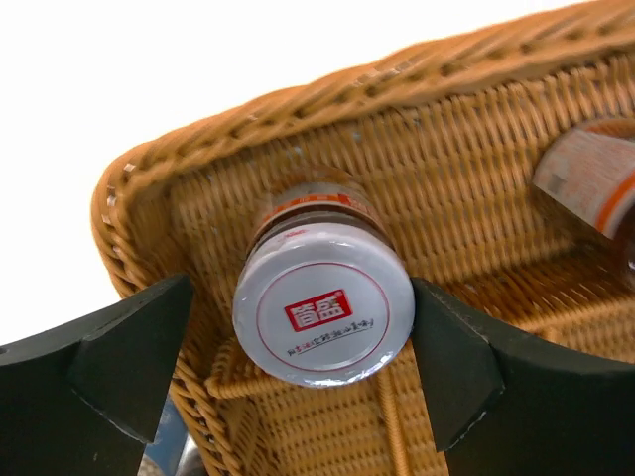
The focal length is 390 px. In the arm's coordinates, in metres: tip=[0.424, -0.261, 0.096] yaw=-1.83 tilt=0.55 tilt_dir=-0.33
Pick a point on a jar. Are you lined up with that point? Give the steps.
Jar: at (324, 297)
Going straight down, the gripper lands at: (296, 285)
Gap right in the image ~ 0.010 m
Gap up in the image ~ 0.007 m (as if seen from straight overhead; perspective puts the point's pixel below the landing spot)
Image right, in the arm's axes = (cos(yaw), sin(yaw)) = (cos(-1.83), sin(-1.83)) = (-0.256, -0.967)
Image up, in the arm's axes = (-sin(yaw), cos(yaw)) = (0.967, -0.256)
Move = gap right * image right + gap up * image up = 0.010 * (-0.256, -0.967) + 0.007 * (0.967, -0.256) = (0.004, -0.011) m
Target = tip + move = (0.424, -0.261) + (0.004, -0.011) = (0.428, -0.272) m
Distance to move = sqrt(0.004**2 + (-0.011)**2) = 0.012 m
Lined up (within 0.02 m)? 0.012 < 0.02, so yes
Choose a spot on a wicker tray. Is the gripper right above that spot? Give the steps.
Wicker tray: at (444, 126)
Going straight down, the gripper lands at: (296, 285)
Gap right in the image ~ 0.077 m
Gap up in the image ~ 0.056 m
Image right, in the arm's axes = (cos(yaw), sin(yaw)) = (cos(-1.83), sin(-1.83)) = (-0.256, -0.967)
Image up, in the arm's axes = (-sin(yaw), cos(yaw)) = (0.967, -0.256)
Move = gap right * image right + gap up * image up = 0.077 * (-0.256, -0.967) + 0.056 * (0.967, -0.256) = (0.034, -0.089) m
Target = tip + move = (0.424, -0.261) + (0.034, -0.089) = (0.458, -0.350) m
Distance to move = sqrt(0.034**2 + (-0.089)**2) = 0.095 m
Lined up (within 0.02 m)? 0.095 >= 0.02, so no
